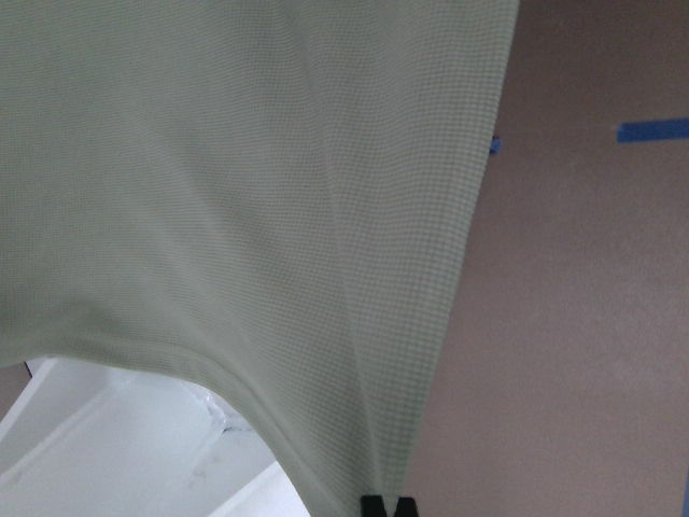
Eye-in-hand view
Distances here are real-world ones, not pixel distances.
- distance between the spot at (200, 284) and the spot at (375, 264): 5 in
- camera-nearest of the spot at (375, 264) and the spot at (672, 92): the spot at (375, 264)
- the spot at (200, 284) camera range: 11 in
